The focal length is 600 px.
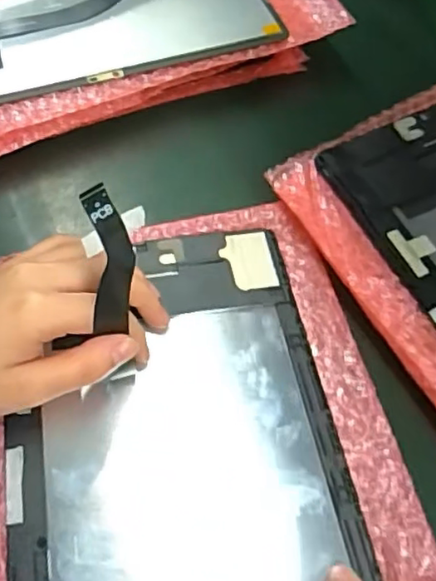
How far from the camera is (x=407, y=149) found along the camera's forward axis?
382 mm

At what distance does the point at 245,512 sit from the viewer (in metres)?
0.327

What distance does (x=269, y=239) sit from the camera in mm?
376

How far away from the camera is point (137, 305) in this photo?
32.6cm

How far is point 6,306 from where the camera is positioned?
274 millimetres

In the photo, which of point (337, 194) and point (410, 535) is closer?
point (410, 535)

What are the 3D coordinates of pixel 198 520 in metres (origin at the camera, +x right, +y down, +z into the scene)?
(-0.014, 0.103, 0.324)

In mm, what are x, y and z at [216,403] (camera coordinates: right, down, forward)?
(-5, 54, 340)

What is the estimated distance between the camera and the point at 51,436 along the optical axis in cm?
31.7

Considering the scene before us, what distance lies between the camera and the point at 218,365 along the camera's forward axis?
34.4 cm

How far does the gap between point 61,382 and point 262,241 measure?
150mm

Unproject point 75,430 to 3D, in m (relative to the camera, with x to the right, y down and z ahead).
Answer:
(-0.074, 0.068, 0.322)

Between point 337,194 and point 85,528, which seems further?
point 337,194

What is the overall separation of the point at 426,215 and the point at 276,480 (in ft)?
0.540

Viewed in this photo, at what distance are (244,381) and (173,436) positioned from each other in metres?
0.046

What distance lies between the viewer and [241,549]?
321 mm

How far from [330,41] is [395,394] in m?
0.249

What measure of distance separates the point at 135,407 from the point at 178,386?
0.081 ft

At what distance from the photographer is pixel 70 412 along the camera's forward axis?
0.323 m

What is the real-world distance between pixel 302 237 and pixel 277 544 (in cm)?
15.6
